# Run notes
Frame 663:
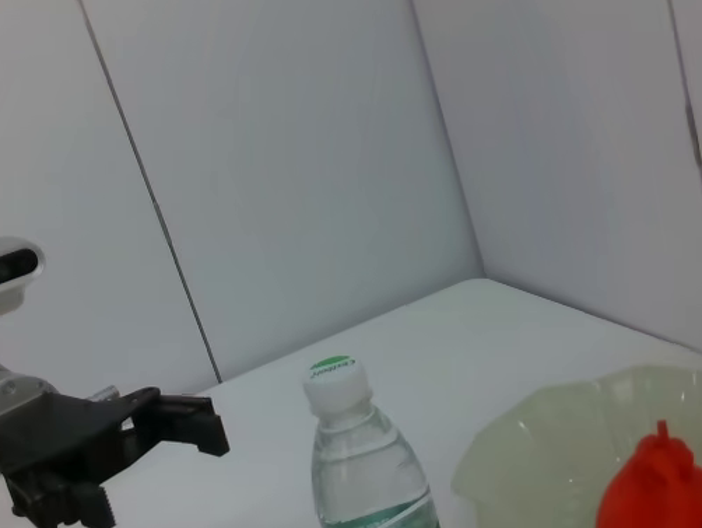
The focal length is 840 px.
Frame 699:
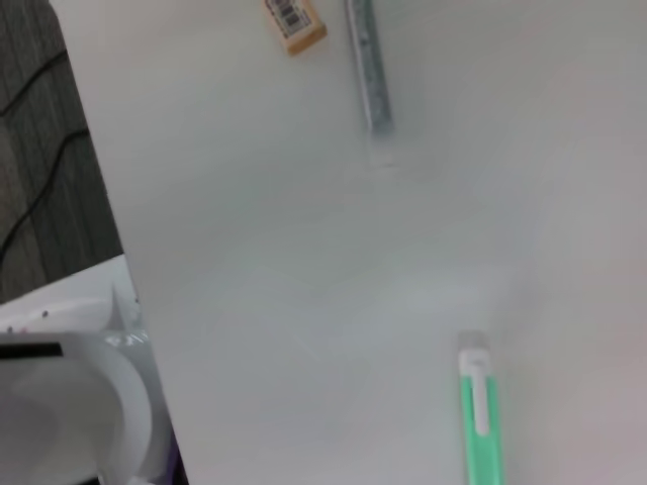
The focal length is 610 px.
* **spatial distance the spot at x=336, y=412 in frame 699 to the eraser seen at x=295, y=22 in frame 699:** 19.6 cm
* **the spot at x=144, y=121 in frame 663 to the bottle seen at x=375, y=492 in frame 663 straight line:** 54.8 cm
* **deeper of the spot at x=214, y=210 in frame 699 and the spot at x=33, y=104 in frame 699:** the spot at x=33, y=104 in frame 699
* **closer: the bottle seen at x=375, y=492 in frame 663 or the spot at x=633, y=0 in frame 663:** the bottle seen at x=375, y=492 in frame 663
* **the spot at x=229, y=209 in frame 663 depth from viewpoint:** 90.7 cm
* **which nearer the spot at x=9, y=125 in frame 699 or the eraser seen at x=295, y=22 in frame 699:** the eraser seen at x=295, y=22 in frame 699
